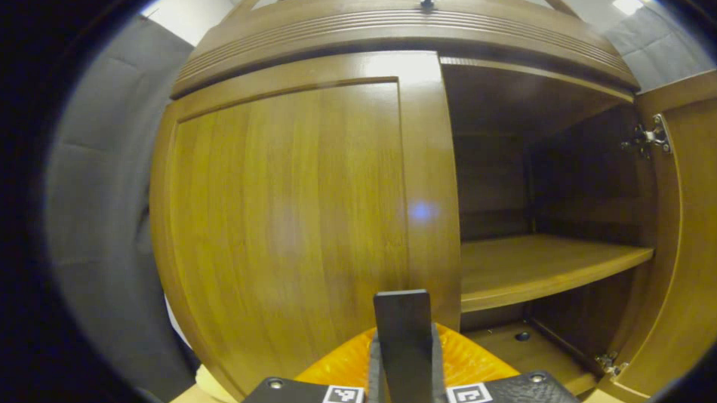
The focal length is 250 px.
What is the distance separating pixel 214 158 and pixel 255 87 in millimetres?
75

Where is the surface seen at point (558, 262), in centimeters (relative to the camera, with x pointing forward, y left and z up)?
(20.0, -22.9, -8.1)

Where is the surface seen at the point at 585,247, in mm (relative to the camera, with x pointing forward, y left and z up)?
(226, -320, -75)

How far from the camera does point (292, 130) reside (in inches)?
6.70

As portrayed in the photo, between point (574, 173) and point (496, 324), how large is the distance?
0.469m

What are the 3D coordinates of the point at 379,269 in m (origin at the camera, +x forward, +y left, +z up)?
(0.160, -0.013, -0.053)

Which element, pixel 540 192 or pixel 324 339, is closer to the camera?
pixel 324 339

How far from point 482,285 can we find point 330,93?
0.745ft

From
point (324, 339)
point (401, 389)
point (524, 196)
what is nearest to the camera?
point (401, 389)

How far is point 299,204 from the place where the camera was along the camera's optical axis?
16.9 centimetres

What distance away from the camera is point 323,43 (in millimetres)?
167

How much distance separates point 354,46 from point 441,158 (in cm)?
13.5

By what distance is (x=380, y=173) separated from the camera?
164 mm

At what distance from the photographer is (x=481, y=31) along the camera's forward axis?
0.150 meters

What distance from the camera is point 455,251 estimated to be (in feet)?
0.501

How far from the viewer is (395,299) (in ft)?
0.399

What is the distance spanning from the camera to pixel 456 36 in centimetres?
15.3

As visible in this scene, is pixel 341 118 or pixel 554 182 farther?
pixel 554 182

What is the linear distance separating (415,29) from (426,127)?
11.3 centimetres

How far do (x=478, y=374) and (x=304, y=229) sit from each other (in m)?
0.145

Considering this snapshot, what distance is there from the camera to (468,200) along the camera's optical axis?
45.9cm

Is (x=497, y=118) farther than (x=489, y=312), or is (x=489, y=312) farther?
(x=489, y=312)

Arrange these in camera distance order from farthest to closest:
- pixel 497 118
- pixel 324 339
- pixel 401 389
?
1. pixel 497 118
2. pixel 324 339
3. pixel 401 389
